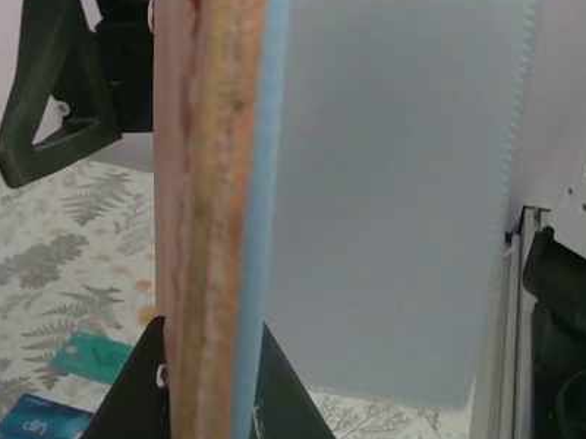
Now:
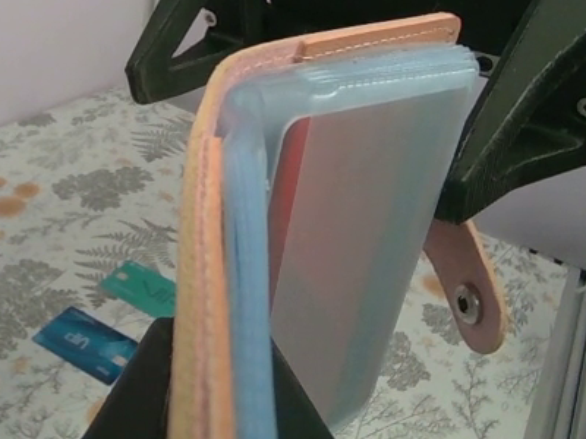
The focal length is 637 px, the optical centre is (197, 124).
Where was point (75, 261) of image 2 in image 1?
[22, 346]
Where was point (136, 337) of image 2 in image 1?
[93, 409]
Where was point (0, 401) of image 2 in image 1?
out of view
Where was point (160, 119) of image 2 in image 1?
[87, 179]
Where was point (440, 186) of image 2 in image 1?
moved
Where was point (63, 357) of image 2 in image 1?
out of view
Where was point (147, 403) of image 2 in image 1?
on the gripper
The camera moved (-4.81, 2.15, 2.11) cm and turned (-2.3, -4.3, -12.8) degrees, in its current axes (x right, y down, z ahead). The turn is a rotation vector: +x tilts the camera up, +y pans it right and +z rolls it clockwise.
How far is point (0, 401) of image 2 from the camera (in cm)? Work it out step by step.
Match in image 1: out of view, so can't triangulate
Depth by eye ≈ 48.2 cm
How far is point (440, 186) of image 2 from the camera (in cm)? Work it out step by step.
Match in image 1: it moved, so can't triangulate
Depth by eye ≈ 13.3 cm
